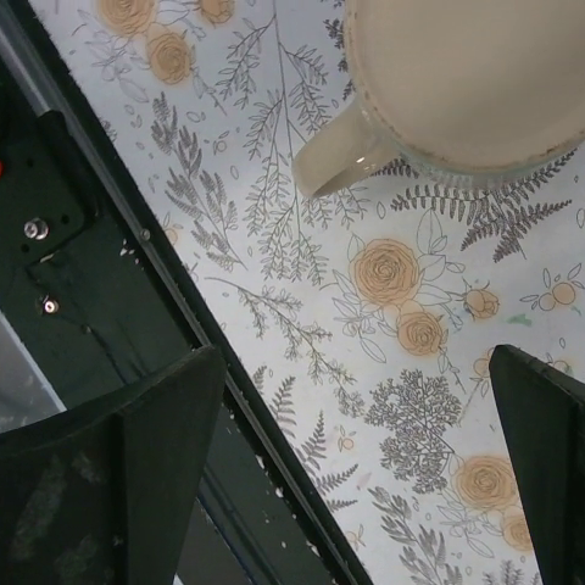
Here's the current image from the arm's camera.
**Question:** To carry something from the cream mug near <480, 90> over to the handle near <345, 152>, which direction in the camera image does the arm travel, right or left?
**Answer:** left

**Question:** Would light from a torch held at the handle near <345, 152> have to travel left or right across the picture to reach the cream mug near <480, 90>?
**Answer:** right

